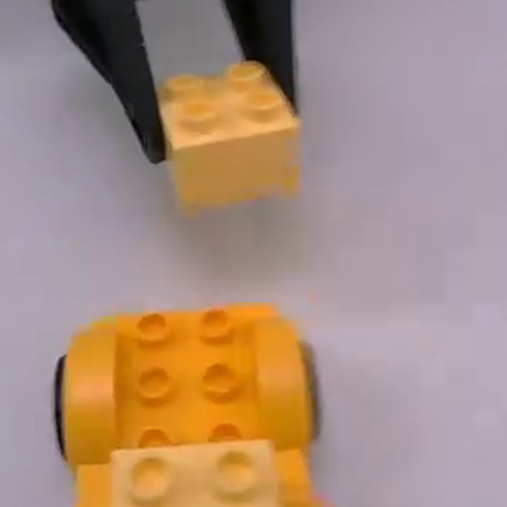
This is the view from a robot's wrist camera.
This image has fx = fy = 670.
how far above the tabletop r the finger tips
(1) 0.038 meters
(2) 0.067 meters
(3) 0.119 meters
2

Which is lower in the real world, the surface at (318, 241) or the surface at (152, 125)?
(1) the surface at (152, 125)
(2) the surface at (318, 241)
2

